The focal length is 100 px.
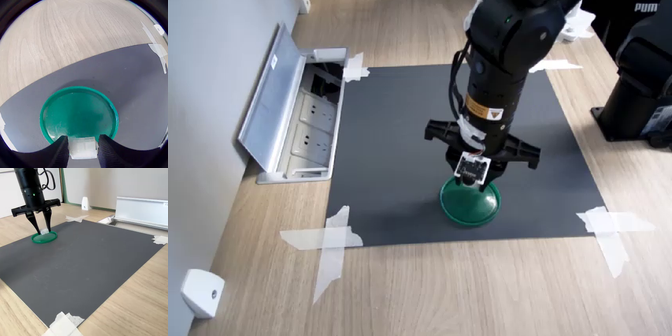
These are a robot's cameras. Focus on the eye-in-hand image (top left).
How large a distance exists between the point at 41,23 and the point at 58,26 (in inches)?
1.49

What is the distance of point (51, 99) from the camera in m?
0.094

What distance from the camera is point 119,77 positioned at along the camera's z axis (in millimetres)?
106

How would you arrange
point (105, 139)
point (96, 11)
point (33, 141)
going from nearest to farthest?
point (105, 139) → point (33, 141) → point (96, 11)

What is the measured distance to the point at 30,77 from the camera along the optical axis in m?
0.098

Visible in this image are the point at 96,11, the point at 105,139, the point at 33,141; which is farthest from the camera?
the point at 96,11

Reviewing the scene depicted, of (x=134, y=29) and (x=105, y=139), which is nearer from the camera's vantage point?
(x=105, y=139)

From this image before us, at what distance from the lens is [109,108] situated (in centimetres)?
9.8

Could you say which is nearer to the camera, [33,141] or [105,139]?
[105,139]

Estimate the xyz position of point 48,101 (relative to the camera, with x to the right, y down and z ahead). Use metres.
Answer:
(-0.036, 0.018, 0.093)

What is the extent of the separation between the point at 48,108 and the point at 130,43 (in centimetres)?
13.3

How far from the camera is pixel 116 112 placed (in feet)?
0.318

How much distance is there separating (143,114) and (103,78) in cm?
7.8

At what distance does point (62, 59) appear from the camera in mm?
102

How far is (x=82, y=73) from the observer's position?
0.103 meters

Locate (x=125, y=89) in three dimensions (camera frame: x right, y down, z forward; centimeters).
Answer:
(4.8, 0.6, 10.6)

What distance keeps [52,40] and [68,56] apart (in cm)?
3.2

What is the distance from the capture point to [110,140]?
2.45 inches

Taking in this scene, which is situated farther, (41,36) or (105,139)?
(41,36)

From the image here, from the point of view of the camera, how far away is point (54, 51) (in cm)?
10.2

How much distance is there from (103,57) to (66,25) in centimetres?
6.7

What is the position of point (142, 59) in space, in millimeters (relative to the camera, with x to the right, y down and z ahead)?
(84, -35, 111)

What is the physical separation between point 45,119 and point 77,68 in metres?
0.066
